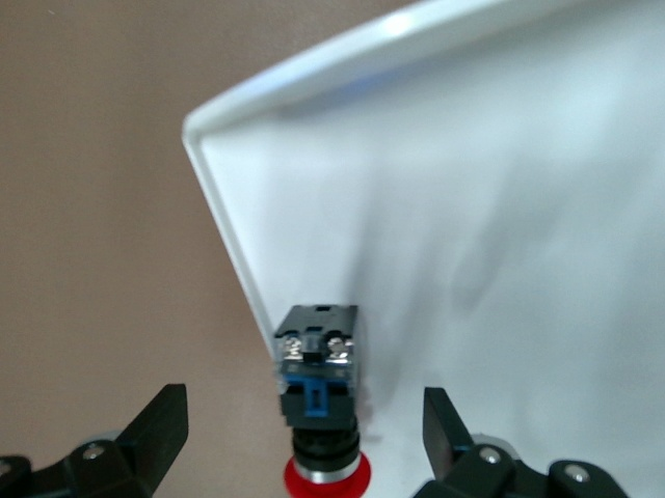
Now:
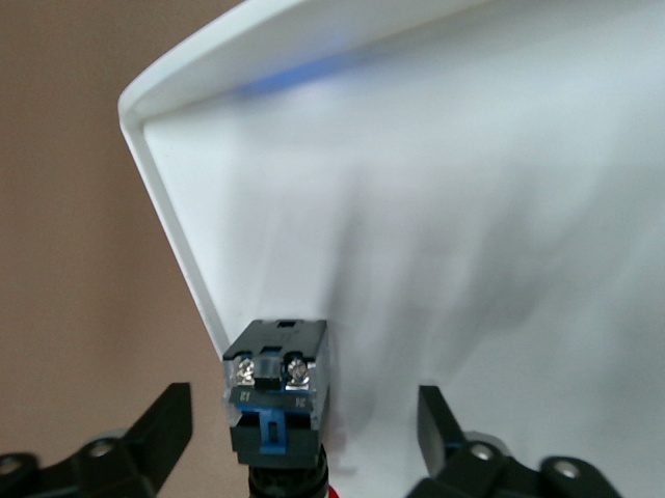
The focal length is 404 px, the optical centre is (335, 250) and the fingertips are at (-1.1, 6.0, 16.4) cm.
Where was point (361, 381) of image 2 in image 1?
[386, 359]
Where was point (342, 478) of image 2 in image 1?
[370, 444]
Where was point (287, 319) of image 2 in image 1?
[322, 304]
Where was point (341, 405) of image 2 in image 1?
[369, 380]
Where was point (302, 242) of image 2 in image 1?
[336, 237]
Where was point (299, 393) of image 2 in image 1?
[338, 365]
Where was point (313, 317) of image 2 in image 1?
[345, 303]
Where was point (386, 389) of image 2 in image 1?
[407, 367]
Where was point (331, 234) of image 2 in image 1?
[361, 230]
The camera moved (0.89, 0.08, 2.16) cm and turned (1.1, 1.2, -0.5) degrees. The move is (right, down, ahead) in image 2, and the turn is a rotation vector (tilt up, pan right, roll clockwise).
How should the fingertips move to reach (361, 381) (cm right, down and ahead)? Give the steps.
In image 1: (386, 359)
Lens distortion: small
Without the rotation = (386, 359) rotated by (-1.1, -1.2, 0.5) degrees = (377, 367)
Disparity in x = 377 − 361 = 16 px
Pixels from centre = 377 − 335 = 42 px
Depth = (focal length × move right − pixels from centre × move ahead) ÷ disparity = (404 × 0.89 − 42 × 2.16) ÷ 16 = (359.56 − 90.72) ÷ 16 = 268.84 ÷ 16 = 16.8 cm
Right of the camera = (x − centre x) × depth ÷ focal length = (361 − 335) × 16.8 ÷ 404 = 1.1 cm
Down from the camera = (y − centre y) × depth ÷ focal length = (381 − 250) × 16.8 ÷ 404 = 5.4 cm
From the fingertips = (right, down, depth) − fingertips = (1.1, 5.4, 16.8) − (-1.1, 6.0, 16.4) = (2.2, -0.6, 0.4) cm
Is that point where the fingertips would close? maybe
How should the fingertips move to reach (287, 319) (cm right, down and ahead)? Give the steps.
In image 1: (322, 304)
Lens distortion: small
Without the rotation = (322, 304) rotated by (-1.1, -1.2, 0.5) degrees = (313, 312)
Disparity in x = 313 − 287 = 26 px
Pixels from centre = 313 − 335 = -22 px
Depth = (focal length × move right − pixels from centre × move ahead) ÷ disparity = (404 × 0.89 − (-22) × 2.16) ÷ 26 = (359.56 − (-47.52)) ÷ 26 = 407.08 ÷ 26 = 15.7 cm
Right of the camera = (x − centre x) × depth ÷ focal length = (287 − 335) × 15.7 ÷ 404 = -1.9 cm
Down from the camera = (y − centre y) × depth ÷ focal length = (319 − 250) × 15.7 ÷ 404 = 2.7 cm
From the fingertips = (right, down, depth) − fingertips = (-1.9, 2.7, 15.7) − (-1.1, 6.0, 16.4) = (-0.8, -3.3, -0.7) cm
Is that point where the fingertips would close? no
